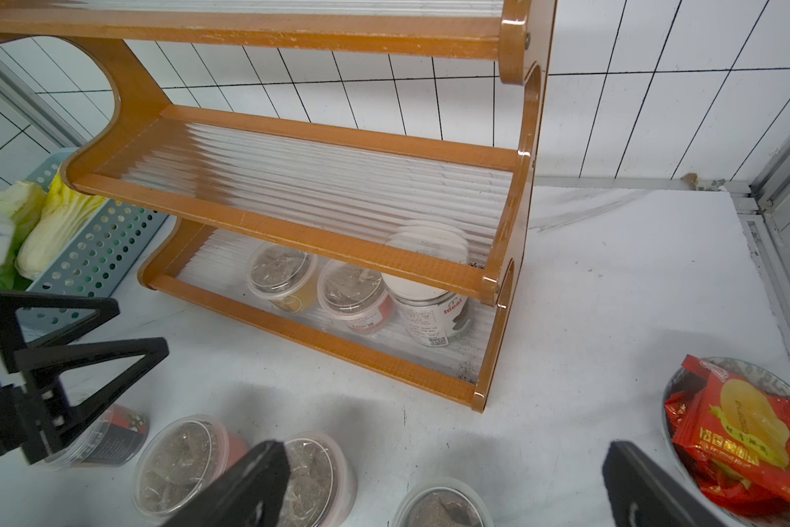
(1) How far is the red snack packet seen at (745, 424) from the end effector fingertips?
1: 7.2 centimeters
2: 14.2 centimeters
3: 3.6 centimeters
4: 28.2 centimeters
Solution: 4
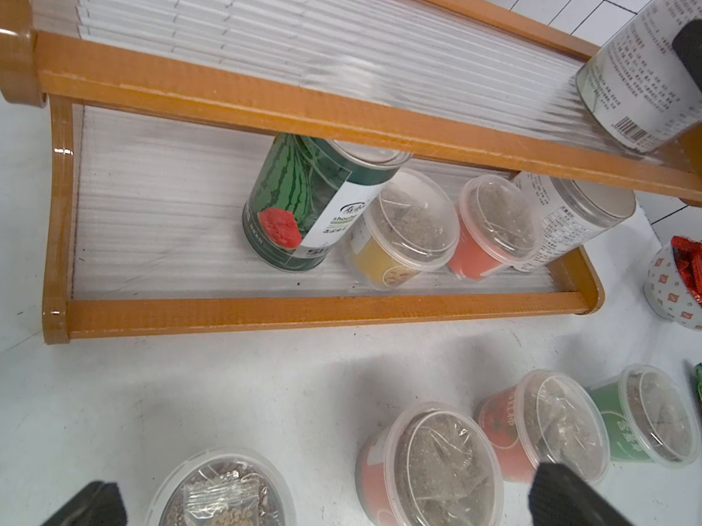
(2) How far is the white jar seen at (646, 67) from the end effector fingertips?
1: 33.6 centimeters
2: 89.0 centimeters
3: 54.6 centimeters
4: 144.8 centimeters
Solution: 1
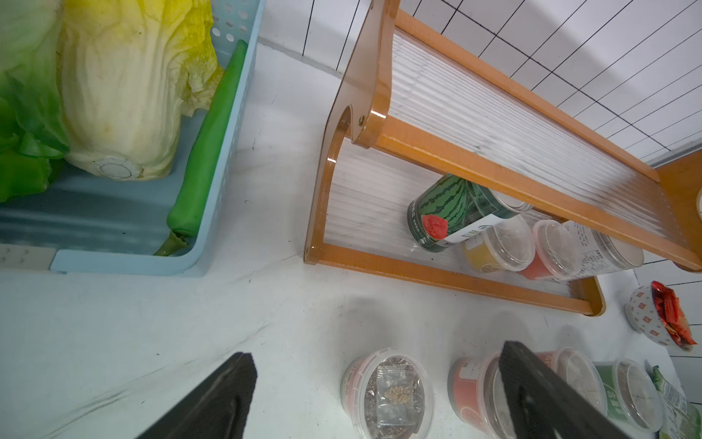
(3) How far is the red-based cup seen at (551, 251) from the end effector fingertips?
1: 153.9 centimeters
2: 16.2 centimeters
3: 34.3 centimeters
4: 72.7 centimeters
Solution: 3
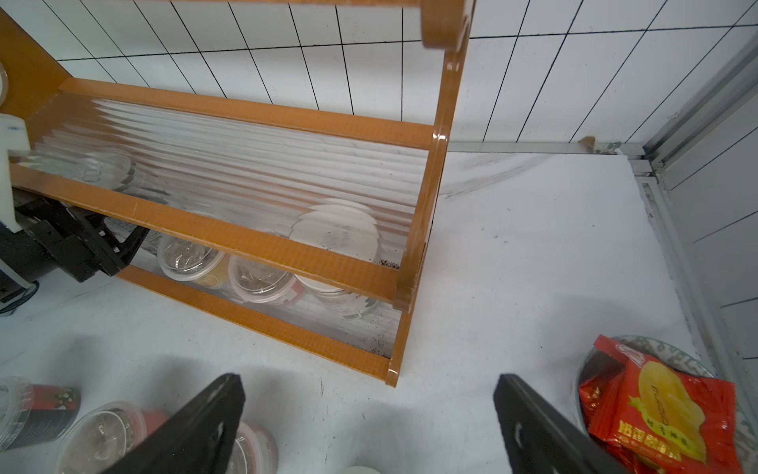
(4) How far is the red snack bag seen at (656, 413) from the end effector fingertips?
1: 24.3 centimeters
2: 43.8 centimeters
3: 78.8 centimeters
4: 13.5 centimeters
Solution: 1
